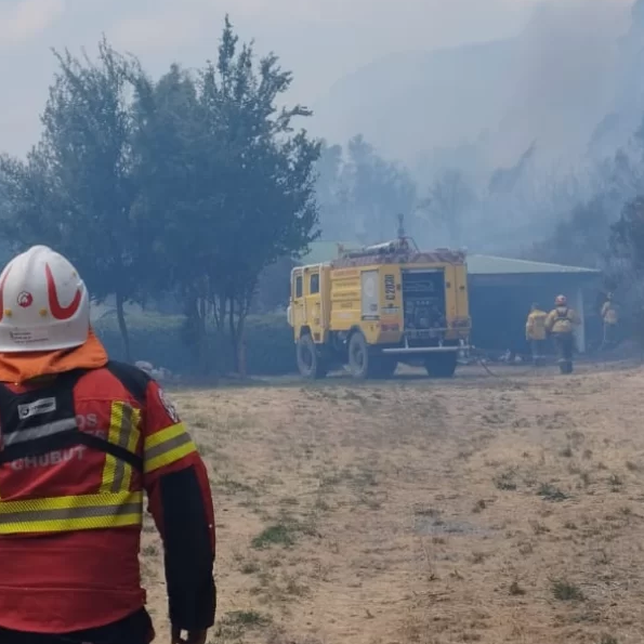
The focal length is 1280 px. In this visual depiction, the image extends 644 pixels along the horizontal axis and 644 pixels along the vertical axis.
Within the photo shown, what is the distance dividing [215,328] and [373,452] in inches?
758

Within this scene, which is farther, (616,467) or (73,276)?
(616,467)

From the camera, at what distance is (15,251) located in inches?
1218

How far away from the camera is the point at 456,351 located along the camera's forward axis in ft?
82.9

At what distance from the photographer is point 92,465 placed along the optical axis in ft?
10.4

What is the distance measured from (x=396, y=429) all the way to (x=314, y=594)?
8867mm

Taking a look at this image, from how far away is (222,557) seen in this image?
8.67 metres

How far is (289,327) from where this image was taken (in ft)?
111

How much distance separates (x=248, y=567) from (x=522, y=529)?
7.31ft

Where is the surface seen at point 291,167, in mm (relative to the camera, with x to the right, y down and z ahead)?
(-685, -3498, 28865)

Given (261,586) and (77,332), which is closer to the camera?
(77,332)

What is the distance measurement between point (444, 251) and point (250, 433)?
11624 mm

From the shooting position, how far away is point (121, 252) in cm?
2836

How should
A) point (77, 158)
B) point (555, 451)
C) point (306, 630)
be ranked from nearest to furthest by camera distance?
1. point (306, 630)
2. point (555, 451)
3. point (77, 158)

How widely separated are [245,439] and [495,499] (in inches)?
169

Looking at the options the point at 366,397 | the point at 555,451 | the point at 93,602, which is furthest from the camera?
the point at 366,397

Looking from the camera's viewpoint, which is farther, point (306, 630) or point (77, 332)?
point (306, 630)

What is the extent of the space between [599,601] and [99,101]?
22982mm

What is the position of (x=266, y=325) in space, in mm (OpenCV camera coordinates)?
(-1455, 85, 33718)

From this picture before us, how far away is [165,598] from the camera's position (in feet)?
24.6

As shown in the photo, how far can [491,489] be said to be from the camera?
1146cm

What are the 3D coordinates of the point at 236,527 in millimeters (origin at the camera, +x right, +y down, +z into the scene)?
(-653, 1569, 9790)

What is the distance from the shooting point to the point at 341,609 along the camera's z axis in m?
7.29
